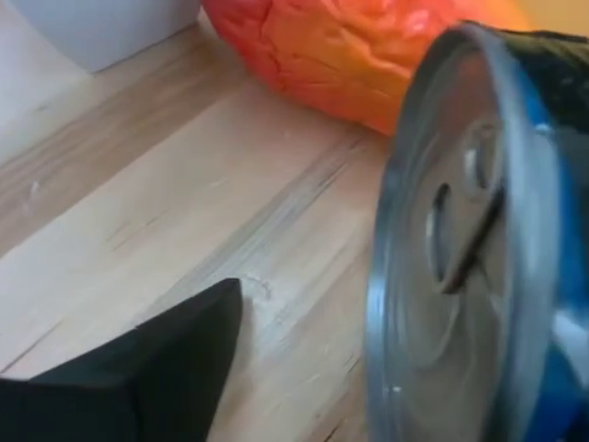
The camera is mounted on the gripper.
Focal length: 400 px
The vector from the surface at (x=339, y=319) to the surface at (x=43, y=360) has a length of 8.0 centimeters.
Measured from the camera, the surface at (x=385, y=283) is 11.0 centimeters away.
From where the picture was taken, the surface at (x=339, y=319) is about 11.3 centimeters away.
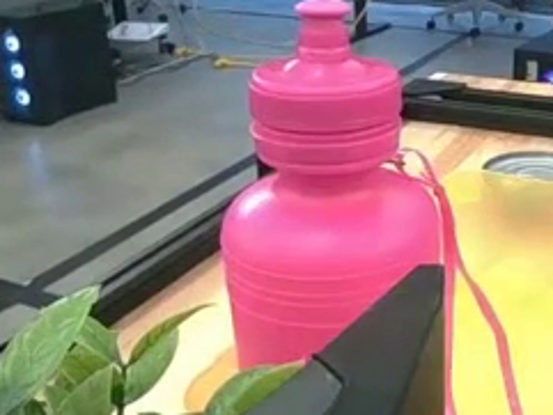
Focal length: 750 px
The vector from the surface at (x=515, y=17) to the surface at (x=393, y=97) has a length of 455.5 centimeters.
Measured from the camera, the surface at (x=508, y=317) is 41.7 centimeters away.
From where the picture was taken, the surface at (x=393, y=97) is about 22.2 centimeters away.
